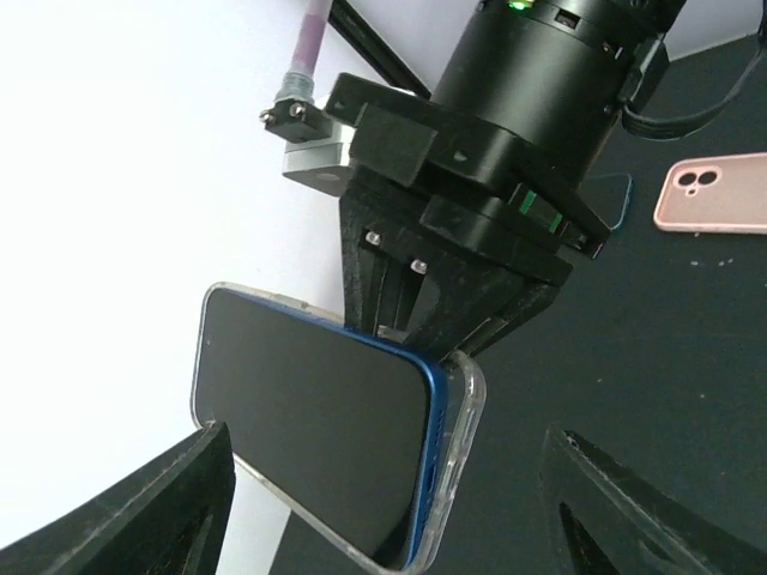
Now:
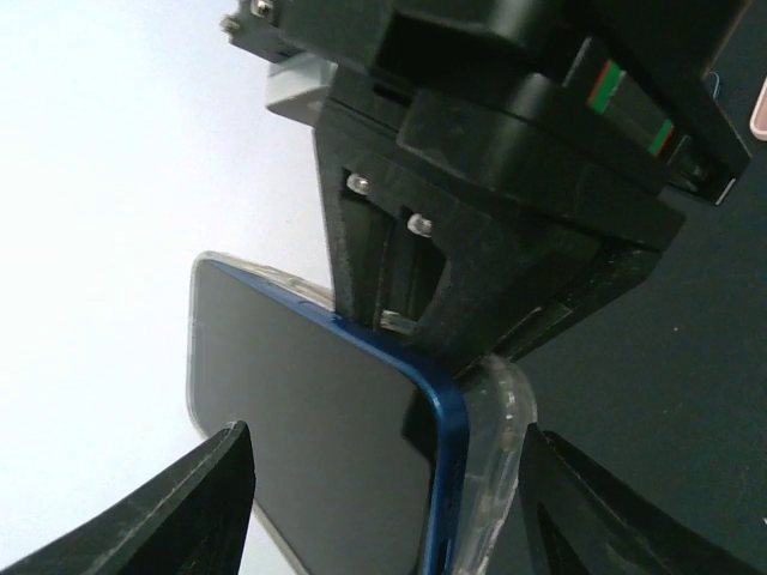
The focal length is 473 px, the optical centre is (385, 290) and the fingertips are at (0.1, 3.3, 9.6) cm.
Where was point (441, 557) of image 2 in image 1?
[430, 477]
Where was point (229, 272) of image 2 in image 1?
[246, 298]
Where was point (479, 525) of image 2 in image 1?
[452, 460]
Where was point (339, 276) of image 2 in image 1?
[351, 299]
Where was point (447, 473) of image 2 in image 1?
[436, 419]
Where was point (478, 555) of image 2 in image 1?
[451, 481]
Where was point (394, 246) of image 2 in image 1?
[388, 279]
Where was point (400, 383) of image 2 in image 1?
[403, 367]
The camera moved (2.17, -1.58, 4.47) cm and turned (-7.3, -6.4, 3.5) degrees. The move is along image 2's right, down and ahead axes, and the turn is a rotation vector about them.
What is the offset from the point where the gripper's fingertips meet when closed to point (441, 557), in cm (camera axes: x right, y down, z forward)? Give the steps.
Match in image 1: (430, 477)
Lens distortion: small
Without the rotation = (430, 477) rotated by (7.3, 6.4, -3.5) degrees = (491, 408)
Disparity in y = 408 − 557 = -149 px
Pixels from centre = 408 − 290 = 118 px
Depth = (focal length × move down − pixels from centre × move ahead) / disparity = (473 × (-1.58) − 118 × 4.47) / (-149) = (-747.34 − 527.46) / (-149) = -1274.8 / (-149) = 8.6 cm
Right of the camera = (x − centre x) × depth / focal length = (441 − 385) × 8.6 / 473 = 1.0 cm
Down from the camera = (y − centre y) × depth / focal length = (557 − 290) × 8.6 / 473 = 4.9 cm
From the fingertips = (right, down, depth) − fingertips = (1.0, 4.9, 8.6) − (0.1, 3.3, 9.6) = (0.9, 1.6, -1.0) cm
Between the fingers? yes
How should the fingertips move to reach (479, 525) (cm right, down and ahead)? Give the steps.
Match in image 1: (452, 460)
Lens distortion: small
Without the rotation = (452, 460) rotated by (7.3, 6.4, -3.5) degrees = (512, 392)
Disparity in y = 392 − 525 = -133 px
Pixels from centre = 392 − 290 = 102 px
Depth = (focal length × move down − pixels from centre × move ahead) / disparity = (473 × (-1.58) − 102 × 4.47) / (-133) = (-747.34 − 455.94) / (-133) = -1203.28 / (-133) = 9.0 cm
Right of the camera = (x − centre x) × depth / focal length = (479 − 385) × 9.0 / 473 = 1.8 cm
Down from the camera = (y − centre y) × depth / focal length = (525 − 290) × 9.0 / 473 = 4.5 cm
From the fingertips = (right, down, depth) − fingertips = (1.8, 4.5, 9.0) − (0.1, 3.3, 9.6) = (1.7, 1.2, -0.6) cm
Between the fingers? yes
